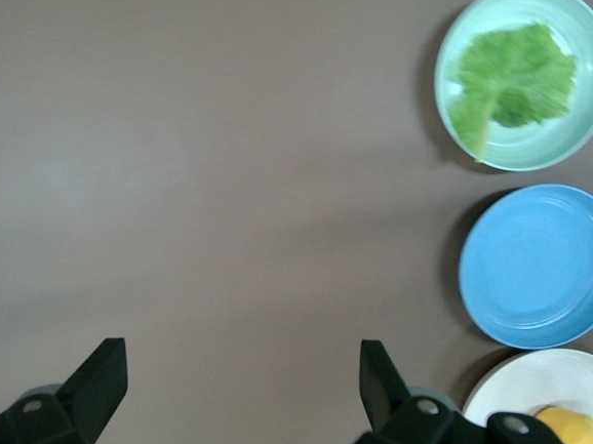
Input: Which of the gripper's sides, right or left, faces the leaf from the wrist camera's view?
Output: right
Input: Swiping the leaf away from the gripper: right or left, from the camera's view?
Output: right
